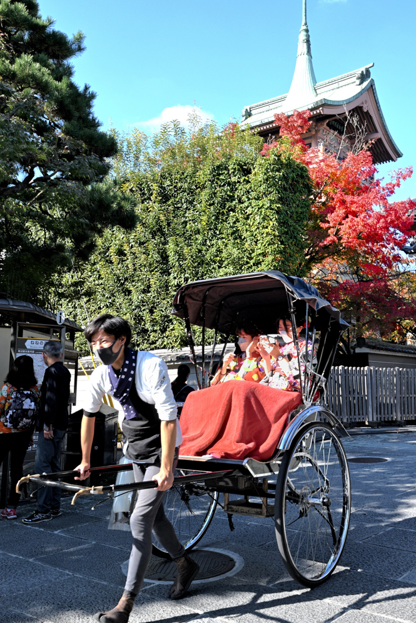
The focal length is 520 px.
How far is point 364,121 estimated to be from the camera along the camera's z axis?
79.4ft

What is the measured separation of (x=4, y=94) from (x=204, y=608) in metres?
8.05

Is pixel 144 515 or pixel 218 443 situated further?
pixel 218 443

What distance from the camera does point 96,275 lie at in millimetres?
17300

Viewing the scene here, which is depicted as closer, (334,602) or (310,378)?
(334,602)

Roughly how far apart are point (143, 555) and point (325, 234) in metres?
13.4

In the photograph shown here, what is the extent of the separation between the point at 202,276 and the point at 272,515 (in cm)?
1161

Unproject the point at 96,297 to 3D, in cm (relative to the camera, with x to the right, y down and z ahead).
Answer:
(-369, -46, 1717)

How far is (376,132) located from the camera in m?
25.0

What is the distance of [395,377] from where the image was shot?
15.4 meters

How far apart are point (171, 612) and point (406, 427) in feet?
42.2

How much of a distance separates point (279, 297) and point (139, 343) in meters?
10.9

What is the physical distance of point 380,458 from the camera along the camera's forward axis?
30.0 ft

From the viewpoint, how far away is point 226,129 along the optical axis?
55.9 ft

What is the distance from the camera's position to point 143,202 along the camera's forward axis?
16.6 metres

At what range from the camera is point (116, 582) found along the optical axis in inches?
142

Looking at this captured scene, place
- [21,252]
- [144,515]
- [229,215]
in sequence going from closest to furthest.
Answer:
[144,515], [21,252], [229,215]

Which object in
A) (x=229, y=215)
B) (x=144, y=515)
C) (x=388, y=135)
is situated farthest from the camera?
(x=388, y=135)

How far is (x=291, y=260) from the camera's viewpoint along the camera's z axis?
45.8 ft

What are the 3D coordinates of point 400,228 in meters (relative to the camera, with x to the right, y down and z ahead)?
(5.85, -2.53, 15.73)

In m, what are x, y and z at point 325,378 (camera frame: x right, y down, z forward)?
(1.07, 0.61, 4.73)

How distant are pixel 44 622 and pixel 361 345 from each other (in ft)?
49.2
